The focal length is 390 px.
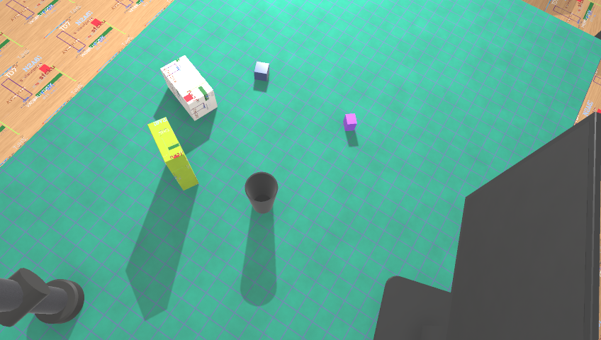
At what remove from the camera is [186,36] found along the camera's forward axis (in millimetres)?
1039

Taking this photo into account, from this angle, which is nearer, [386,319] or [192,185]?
[386,319]

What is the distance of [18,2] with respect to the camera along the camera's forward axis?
2039 millimetres

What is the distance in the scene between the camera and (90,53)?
195.5cm

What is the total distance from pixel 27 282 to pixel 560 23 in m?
1.433

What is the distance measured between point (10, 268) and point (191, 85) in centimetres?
53.1

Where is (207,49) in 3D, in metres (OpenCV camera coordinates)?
(-0.244, -0.317, 1.028)

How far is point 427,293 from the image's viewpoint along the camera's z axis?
2.711ft

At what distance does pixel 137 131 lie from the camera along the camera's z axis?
93.0 cm

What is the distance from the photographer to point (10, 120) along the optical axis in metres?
1.796

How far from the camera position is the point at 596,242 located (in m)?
0.397

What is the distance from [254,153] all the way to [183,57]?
28.2cm

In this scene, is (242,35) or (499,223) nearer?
(499,223)

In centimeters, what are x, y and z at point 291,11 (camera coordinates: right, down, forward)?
(-2.5, -44.1, 109.3)

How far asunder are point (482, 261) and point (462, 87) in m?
0.575

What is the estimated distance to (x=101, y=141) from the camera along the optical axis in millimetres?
914
